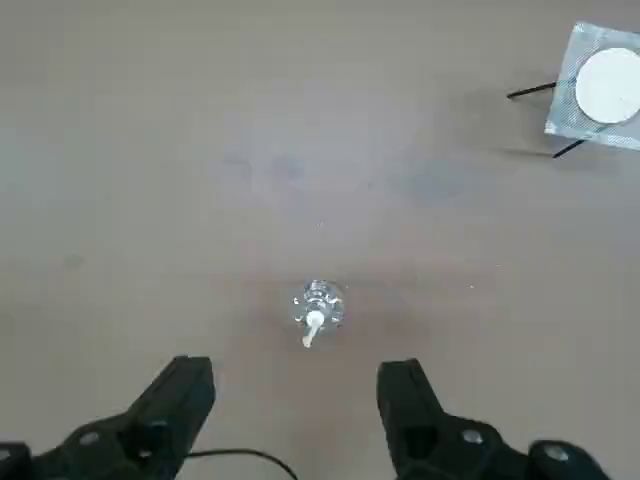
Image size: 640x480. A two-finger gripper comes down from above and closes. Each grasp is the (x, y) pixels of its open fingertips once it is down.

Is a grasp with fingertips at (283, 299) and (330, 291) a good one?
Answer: No

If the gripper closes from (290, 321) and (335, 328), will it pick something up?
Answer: Yes

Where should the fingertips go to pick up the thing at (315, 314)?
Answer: [[299, 321], [328, 326]]

